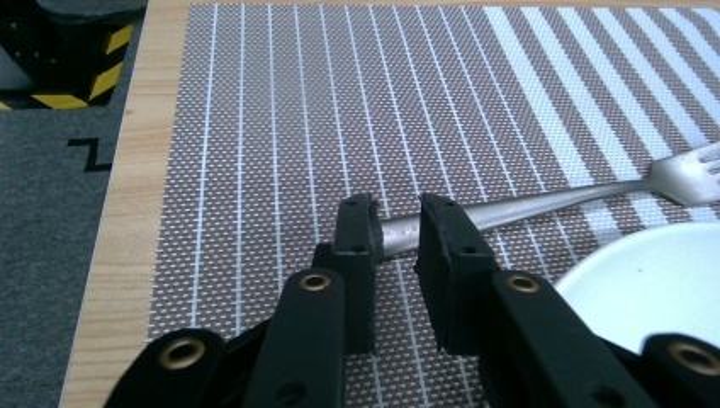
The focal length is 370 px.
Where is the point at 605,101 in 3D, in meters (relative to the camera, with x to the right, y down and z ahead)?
(0.116, -0.050, 0.174)

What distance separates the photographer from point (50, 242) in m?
0.735

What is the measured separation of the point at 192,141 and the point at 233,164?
1.9cm

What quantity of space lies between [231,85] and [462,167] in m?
0.101

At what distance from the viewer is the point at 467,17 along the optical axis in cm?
19.6

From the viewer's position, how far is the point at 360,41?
0.177 m

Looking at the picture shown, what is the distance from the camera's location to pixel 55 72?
0.920 meters

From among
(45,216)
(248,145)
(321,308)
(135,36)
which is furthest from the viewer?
(135,36)

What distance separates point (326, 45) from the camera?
0.174 metres

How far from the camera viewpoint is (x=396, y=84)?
0.541ft

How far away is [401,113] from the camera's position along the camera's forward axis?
15.7 cm

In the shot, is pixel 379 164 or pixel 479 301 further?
pixel 379 164

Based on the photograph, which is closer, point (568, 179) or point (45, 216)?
point (568, 179)

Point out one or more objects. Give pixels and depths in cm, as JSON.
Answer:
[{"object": "plate", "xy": [654, 289], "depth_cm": 11.4}, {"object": "placemat", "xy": [340, 102], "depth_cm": 15.6}, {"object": "fork", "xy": [545, 199], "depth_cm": 13.8}]

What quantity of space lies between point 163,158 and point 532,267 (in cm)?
13.7

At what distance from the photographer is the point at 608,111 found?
0.561 feet

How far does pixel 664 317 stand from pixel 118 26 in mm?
1311

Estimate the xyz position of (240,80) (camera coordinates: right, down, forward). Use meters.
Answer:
(-0.052, -0.053, 0.157)
